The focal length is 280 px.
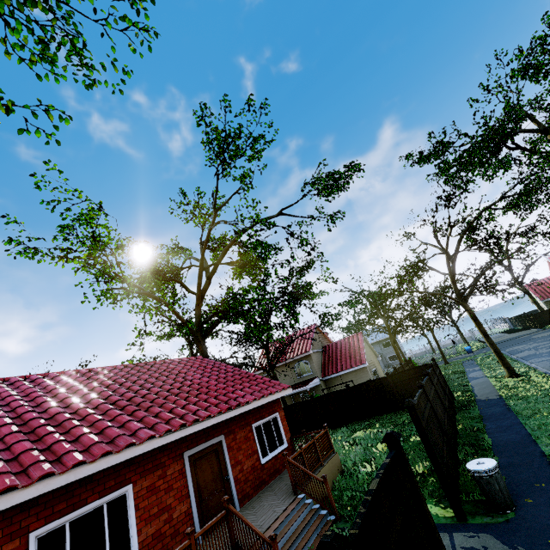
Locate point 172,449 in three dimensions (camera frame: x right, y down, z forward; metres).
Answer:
(-3.01, 5.10, 8.06)

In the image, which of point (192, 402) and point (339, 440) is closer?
point (192, 402)

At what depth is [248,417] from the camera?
11.1 m

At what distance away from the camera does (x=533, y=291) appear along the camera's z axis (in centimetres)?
4756

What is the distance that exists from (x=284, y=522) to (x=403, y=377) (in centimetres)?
1348

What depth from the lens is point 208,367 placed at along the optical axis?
47.2 ft

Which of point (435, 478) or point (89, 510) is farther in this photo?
point (435, 478)

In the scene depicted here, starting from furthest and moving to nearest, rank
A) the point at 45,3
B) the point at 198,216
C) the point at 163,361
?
1. the point at 198,216
2. the point at 163,361
3. the point at 45,3

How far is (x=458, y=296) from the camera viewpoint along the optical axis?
786 inches

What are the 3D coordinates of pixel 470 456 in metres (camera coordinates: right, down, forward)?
(6.47, 6.02, 9.10)

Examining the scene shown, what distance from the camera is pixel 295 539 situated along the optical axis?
22.5ft

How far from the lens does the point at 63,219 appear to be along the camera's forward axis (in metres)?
14.6

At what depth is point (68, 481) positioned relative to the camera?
216 inches

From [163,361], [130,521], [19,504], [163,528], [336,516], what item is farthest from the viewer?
[163,361]

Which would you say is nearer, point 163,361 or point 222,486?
point 222,486

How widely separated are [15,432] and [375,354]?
3330cm

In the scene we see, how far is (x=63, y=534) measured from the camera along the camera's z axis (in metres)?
5.56

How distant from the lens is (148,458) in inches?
293

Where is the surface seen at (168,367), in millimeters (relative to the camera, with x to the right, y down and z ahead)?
(-5274, 4554, 13555)

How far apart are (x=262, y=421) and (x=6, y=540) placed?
26.3 ft

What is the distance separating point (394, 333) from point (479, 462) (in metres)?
27.1

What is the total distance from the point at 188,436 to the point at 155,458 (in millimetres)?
1218

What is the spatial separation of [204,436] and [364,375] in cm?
2308
